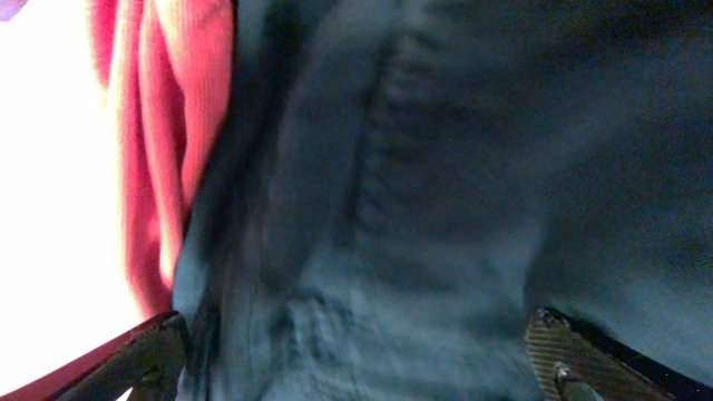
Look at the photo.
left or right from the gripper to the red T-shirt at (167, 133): Left
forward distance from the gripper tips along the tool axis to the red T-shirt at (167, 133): 0.5 inches
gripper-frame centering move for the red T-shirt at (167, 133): 1.7 inches left and 1.9 inches up
